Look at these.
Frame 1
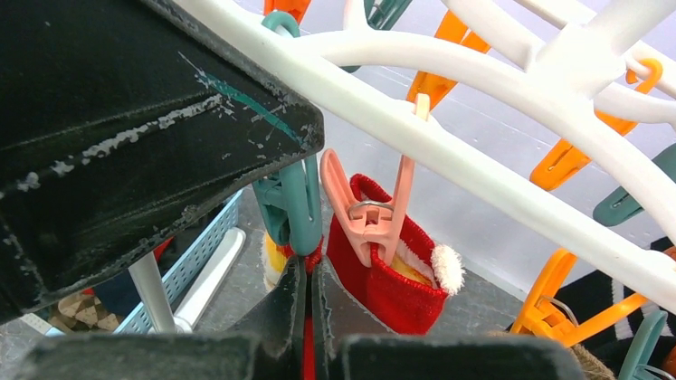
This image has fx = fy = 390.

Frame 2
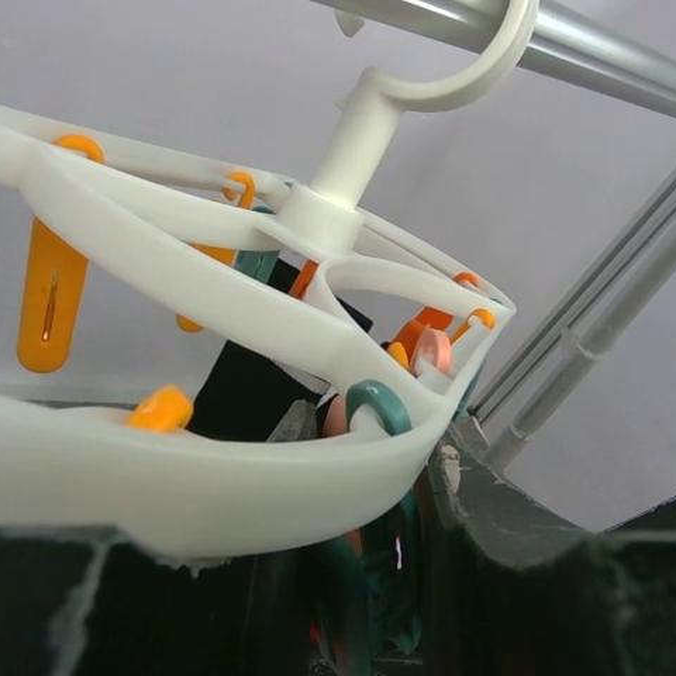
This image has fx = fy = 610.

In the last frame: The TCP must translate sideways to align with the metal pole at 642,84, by 10.1 cm to the right.
